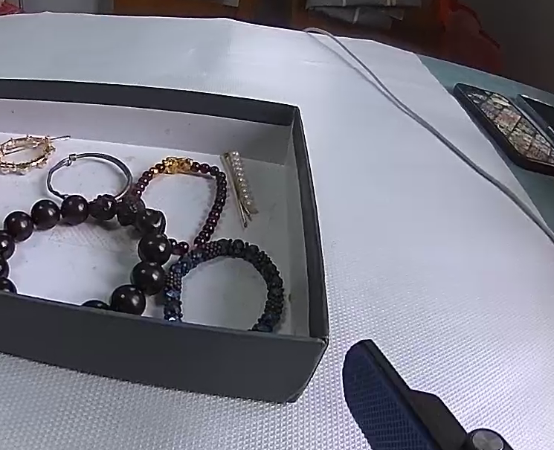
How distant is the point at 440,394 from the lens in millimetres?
180

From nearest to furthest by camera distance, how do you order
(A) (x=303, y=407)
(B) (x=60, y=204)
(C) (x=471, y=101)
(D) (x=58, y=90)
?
(A) (x=303, y=407), (B) (x=60, y=204), (D) (x=58, y=90), (C) (x=471, y=101)

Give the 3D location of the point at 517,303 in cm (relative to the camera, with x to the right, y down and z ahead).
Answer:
(14.0, 4.3, 23.4)

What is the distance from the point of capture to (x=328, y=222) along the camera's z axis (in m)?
0.254

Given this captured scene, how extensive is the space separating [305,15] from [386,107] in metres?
0.786

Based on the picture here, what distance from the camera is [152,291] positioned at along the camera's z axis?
0.179 meters

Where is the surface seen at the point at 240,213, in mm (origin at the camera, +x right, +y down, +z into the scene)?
(-19, -6, 242)

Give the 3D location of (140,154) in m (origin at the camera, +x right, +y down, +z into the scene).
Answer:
(-0.082, -0.044, 0.268)

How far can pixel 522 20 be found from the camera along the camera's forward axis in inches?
38.14

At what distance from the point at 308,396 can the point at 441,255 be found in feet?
0.414

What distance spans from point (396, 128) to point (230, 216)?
20.0 centimetres

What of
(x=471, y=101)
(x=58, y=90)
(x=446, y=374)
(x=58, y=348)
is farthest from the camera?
(x=471, y=101)

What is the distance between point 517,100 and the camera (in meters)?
0.514

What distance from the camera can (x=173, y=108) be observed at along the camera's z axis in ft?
0.867

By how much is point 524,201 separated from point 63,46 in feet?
1.494

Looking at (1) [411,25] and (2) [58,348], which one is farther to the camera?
(1) [411,25]

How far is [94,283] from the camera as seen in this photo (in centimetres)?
18.3

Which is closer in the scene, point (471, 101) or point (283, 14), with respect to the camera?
point (471, 101)

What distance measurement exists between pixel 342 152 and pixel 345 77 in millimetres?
158

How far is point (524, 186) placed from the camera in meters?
0.345

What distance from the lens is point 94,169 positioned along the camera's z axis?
0.248 meters

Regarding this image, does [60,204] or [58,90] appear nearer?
[60,204]

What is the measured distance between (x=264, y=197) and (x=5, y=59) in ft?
1.034
